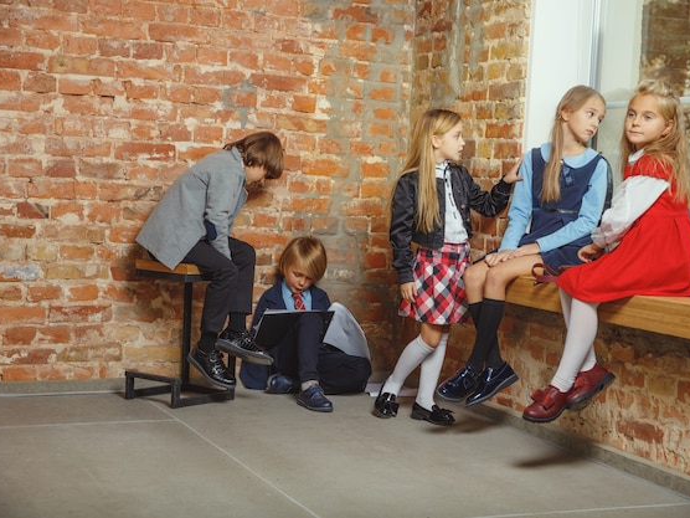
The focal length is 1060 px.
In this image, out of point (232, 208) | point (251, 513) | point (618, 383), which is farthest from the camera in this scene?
point (232, 208)

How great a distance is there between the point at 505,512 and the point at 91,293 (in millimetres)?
2566

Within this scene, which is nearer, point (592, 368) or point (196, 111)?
point (592, 368)

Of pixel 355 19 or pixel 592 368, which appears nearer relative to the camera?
pixel 592 368

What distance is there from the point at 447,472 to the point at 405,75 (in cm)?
257

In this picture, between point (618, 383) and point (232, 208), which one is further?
point (232, 208)

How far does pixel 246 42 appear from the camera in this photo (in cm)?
540

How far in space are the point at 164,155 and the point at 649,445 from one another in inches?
106

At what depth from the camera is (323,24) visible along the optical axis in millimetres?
5572

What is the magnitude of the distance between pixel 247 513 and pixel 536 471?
124cm

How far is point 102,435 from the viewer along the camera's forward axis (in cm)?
430

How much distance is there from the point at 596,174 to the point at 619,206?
51cm

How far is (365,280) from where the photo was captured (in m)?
5.76

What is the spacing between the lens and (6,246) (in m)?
5.02

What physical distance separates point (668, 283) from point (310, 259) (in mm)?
2060

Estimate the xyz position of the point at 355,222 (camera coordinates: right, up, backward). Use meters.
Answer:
(0.06, 0.19, -5.73)

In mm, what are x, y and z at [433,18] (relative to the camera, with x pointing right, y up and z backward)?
(465, 1262, -5542)

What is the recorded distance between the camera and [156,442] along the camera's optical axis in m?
4.22

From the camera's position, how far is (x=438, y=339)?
4.72 meters

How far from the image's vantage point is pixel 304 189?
18.4 ft

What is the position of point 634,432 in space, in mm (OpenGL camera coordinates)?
(1124, -674, -4093)

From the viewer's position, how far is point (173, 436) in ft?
14.2

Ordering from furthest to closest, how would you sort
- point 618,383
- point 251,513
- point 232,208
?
point 232,208
point 618,383
point 251,513
